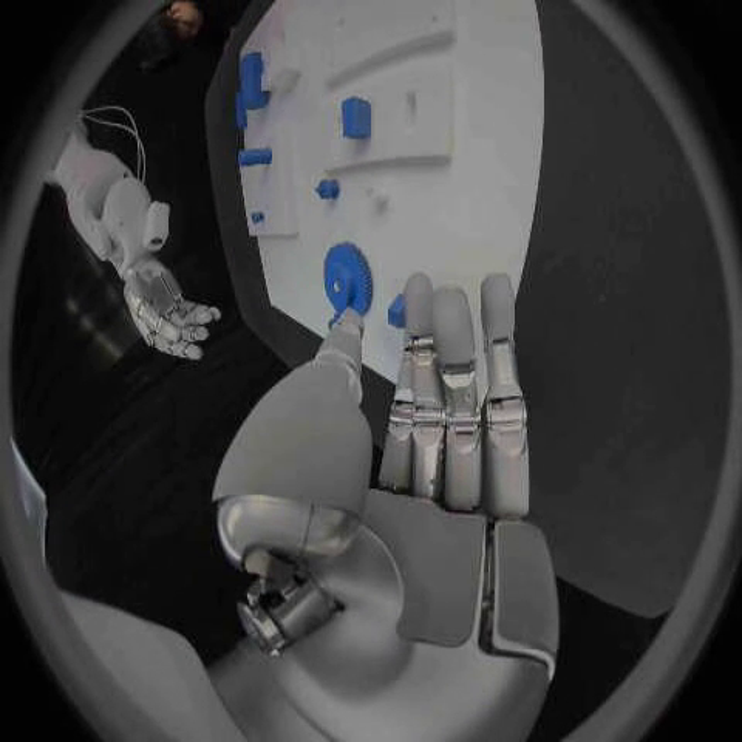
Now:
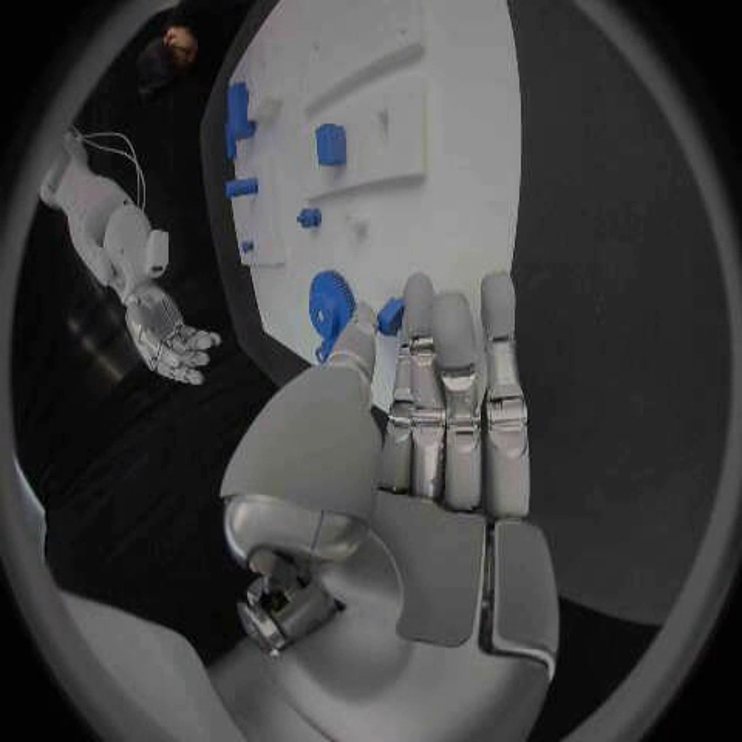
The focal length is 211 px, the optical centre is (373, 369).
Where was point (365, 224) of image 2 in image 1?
[387, 199]
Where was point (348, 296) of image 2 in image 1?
[365, 268]
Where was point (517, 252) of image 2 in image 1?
[532, 239]
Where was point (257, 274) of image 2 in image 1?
[266, 245]
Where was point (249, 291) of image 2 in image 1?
[256, 263]
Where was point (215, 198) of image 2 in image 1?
[220, 168]
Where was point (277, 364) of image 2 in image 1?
[283, 337]
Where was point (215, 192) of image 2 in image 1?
[220, 162]
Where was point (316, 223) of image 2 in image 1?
[333, 195]
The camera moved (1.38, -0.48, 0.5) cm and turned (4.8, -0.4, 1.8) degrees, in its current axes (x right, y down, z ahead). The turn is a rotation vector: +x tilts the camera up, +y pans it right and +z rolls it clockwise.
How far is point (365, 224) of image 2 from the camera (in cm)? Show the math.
In image 1: (387, 199)
Lens distortion: too large to triangulate
Depth by eye ≈ 13.9 cm
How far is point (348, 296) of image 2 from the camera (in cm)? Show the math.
In image 1: (365, 268)
Lens distortion: too large to triangulate
Depth by eye ≈ 17.2 cm
